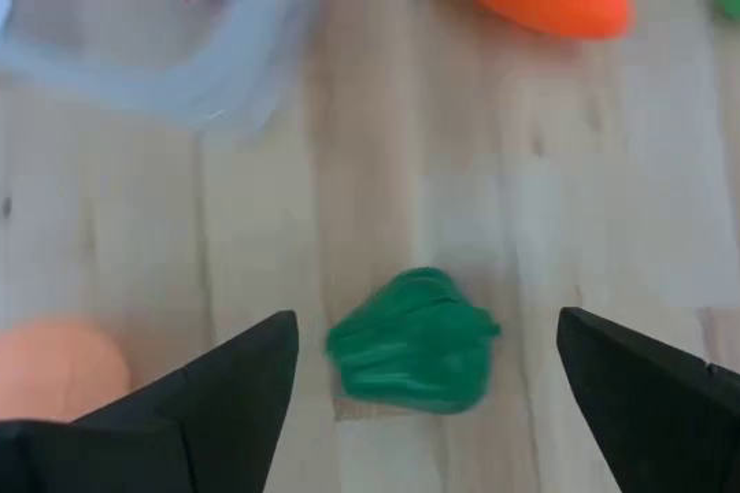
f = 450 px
TCP to the dark green toy pepper at pixel (410,343) along tool axis ... 0.023 m
left or right the small pink ball ... Left
finger alignment to the dark green toy pepper at pixel (410,343) ... 0.003 m to the left, 0.019 m down
